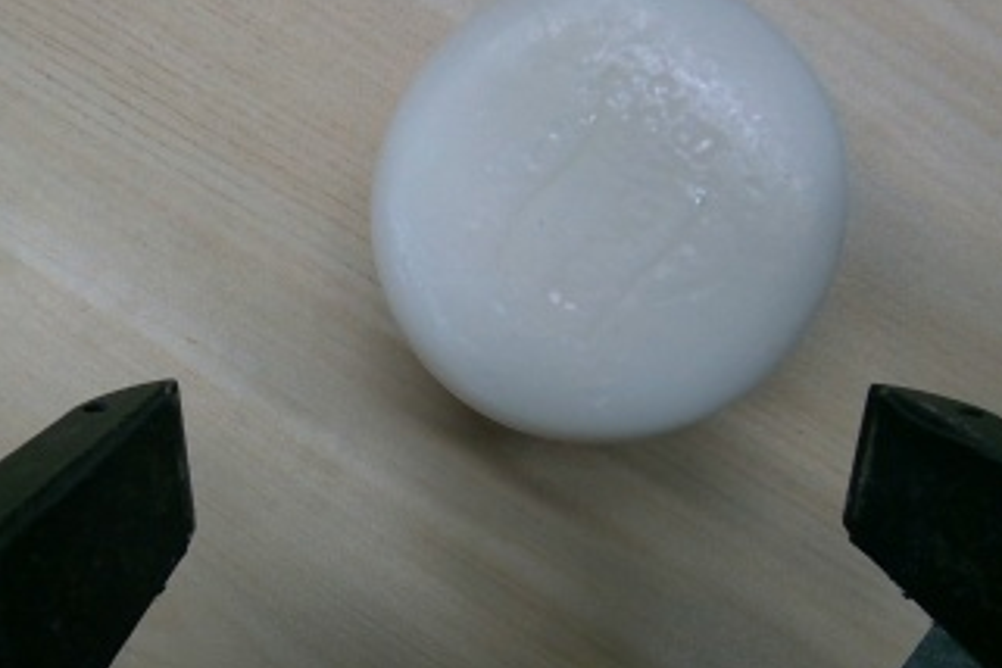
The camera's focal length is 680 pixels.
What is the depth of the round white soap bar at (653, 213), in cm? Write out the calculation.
Real size ≈ 6.1 cm
Edges: (376, 213), (841, 213)
Size in the image = 841 − 376 = 465 px
Distance = focal length × real size ÷ size in the image = 680 × 6.1 ÷ 465 = 8.9 cm
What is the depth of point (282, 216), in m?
0.132
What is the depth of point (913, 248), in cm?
12.0
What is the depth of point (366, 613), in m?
0.136
